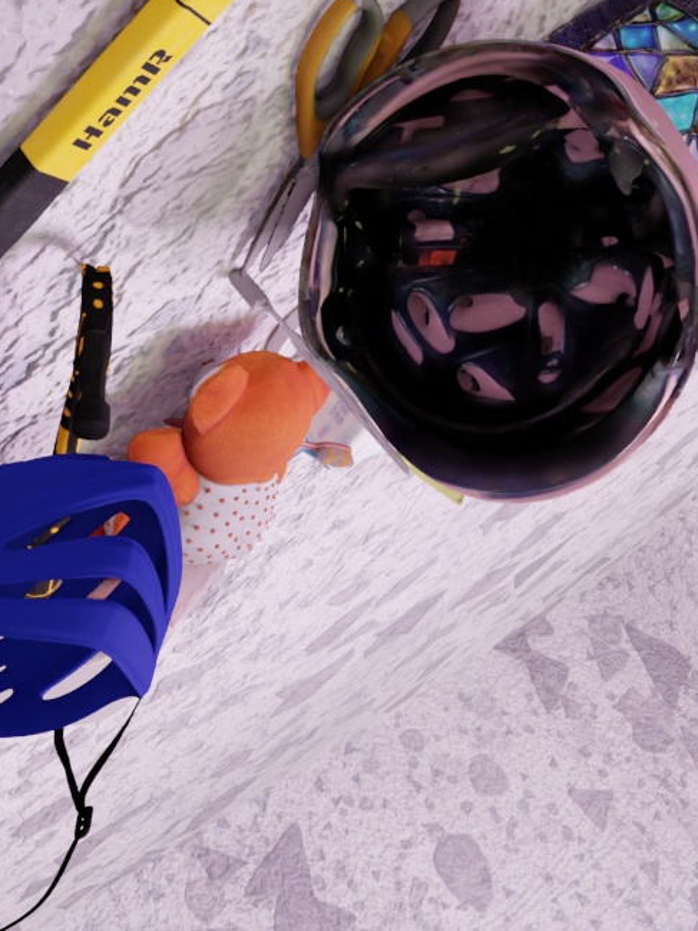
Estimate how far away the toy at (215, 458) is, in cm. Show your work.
Edges: (179, 520), (329, 388)
Physical span ~ 14.3 cm
Apparent span = sqrt((329 - 179)**2 + (520 - 388)**2) = 200 px
Focal length ~ 1320 px
Depth = focal length * physical span / apparent span = 1320 * 14.3 / 200 = 94.4 cm
